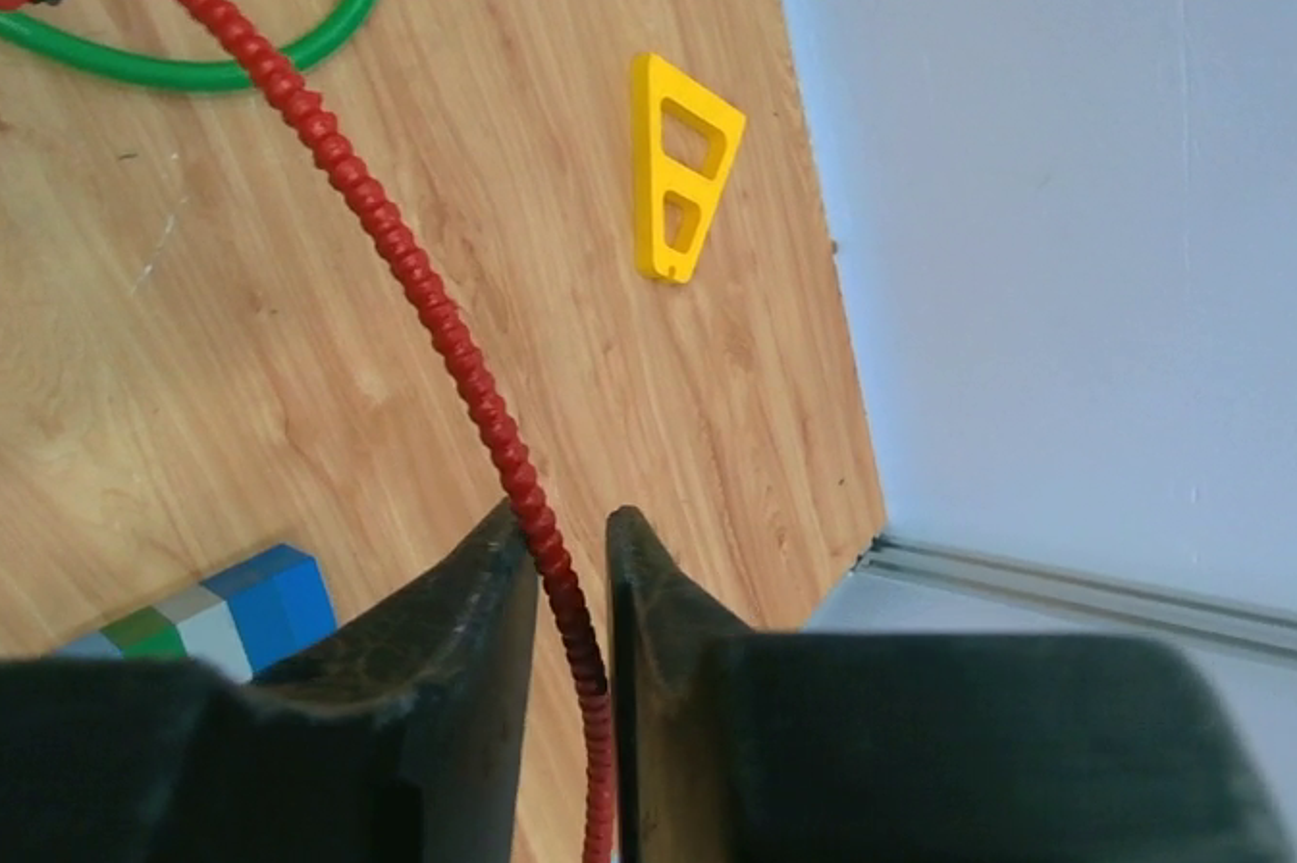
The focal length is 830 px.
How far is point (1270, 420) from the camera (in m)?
0.54
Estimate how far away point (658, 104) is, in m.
0.49
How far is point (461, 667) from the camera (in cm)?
7.8
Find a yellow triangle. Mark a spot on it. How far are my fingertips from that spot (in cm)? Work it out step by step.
Where the fingertips would meet: at (569, 513), depth ≈ 14.9 cm
Yellow triangle: at (669, 185), depth ≈ 49.8 cm
Forward = object depth - fingertip depth = 49.8 - 14.9 = 34.9 cm
Right of the fingertips ≈ 4.6 cm
Down from the fingertips ≈ -15.5 cm
Straight-line distance = √(forward² + right² + down²) = √(34.9² + 4.6² + (-15.5)²) = 38.5 cm
